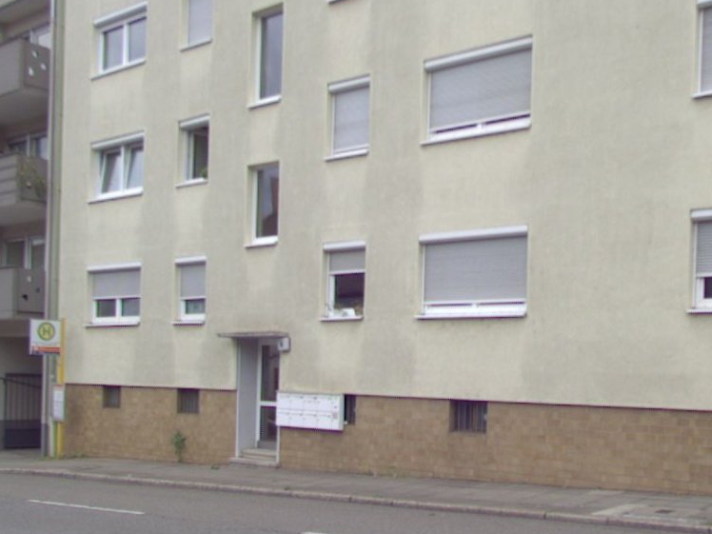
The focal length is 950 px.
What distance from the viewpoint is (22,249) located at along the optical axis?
2837cm

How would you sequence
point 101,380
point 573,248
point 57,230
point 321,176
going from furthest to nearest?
point 57,230, point 101,380, point 321,176, point 573,248

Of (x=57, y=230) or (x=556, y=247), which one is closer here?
(x=556, y=247)

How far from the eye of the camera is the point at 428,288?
16.2 m

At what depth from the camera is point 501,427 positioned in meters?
14.8

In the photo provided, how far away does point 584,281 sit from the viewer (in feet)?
46.0

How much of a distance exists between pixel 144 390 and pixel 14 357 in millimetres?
7180

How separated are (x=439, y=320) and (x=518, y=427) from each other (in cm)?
230

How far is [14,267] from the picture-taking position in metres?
28.2

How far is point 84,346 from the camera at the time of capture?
2323 centimetres

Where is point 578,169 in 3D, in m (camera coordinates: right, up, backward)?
(3.36, 1.42, -14.32)

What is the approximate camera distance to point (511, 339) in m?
14.8

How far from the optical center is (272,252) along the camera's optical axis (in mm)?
18936

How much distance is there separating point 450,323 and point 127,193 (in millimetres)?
10226

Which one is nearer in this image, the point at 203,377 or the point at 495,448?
the point at 495,448

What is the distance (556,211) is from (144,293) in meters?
10.7

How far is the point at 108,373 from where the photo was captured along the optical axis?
22.4 metres

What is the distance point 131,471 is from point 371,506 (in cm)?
775

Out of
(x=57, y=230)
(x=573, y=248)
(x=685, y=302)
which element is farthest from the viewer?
(x=57, y=230)

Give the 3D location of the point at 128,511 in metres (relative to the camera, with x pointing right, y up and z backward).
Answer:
(-3.04, -3.20, -12.78)

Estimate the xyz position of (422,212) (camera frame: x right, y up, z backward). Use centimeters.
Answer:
(115, 89, -1637)

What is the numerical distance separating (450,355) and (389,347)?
135 cm

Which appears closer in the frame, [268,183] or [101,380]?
[268,183]
